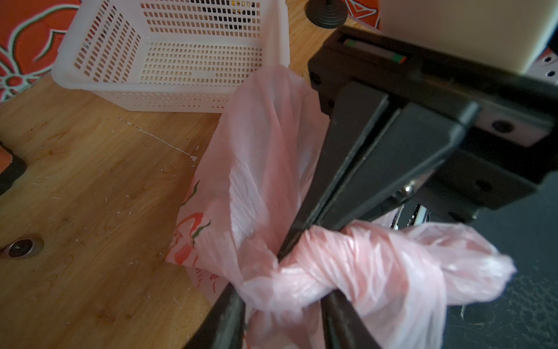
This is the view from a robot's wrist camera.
I need to move sideways to line up with the plastic bag at pixel (404,273), and the move is 1.8 inches to the right.
The gripper, to aim squarely at the plastic bag at pixel (404,273), must move in the image up.
The plastic bag at pixel (404,273) sits 2.9 inches from the camera.
